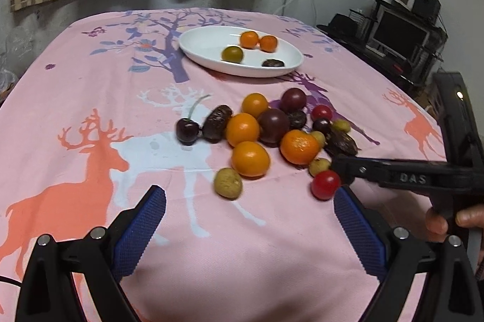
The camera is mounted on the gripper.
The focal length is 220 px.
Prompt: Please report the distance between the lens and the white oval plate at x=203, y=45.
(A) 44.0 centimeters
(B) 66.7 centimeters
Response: A

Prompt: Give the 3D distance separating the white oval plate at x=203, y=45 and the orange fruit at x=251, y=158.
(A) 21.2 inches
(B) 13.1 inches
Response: B

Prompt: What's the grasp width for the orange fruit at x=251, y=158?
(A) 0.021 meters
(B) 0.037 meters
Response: B

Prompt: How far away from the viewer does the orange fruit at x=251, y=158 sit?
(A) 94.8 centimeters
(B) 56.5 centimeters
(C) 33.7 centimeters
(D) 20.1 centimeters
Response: D

